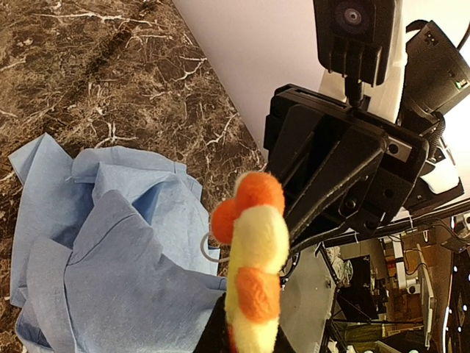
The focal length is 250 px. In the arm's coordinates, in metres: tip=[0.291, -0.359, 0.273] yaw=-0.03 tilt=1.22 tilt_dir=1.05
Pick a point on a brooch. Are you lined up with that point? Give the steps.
Brooch: at (254, 279)
Where the gripper would land, going straight down: (162, 307)
Gap right in the picture ≈ -0.032 m (as if seen from straight overhead; perspective puts the point's pixel right of the landing spot)
Gap up in the picture ≈ 0.006 m
Picture right, in the arm's axes = (cos(yaw), sin(yaw)) = (cos(-0.03), sin(-0.03)) = (1.000, -0.030)
Picture up, in the arm's axes = (-sin(yaw), cos(yaw)) = (0.030, 1.000)
Move = gap right · picture right + gap up · picture up = -0.032 · (1.000, -0.030) + 0.006 · (0.030, 1.000) = (-0.032, 0.007) m
Goal = tip + move = (0.291, -0.359) + (-0.032, 0.007) = (0.259, -0.352) m
Length of the move = √((-0.032)² + 0.007²) = 0.033 m
Lined up (within 0.02 m)? 0.033 ≥ 0.02, so no
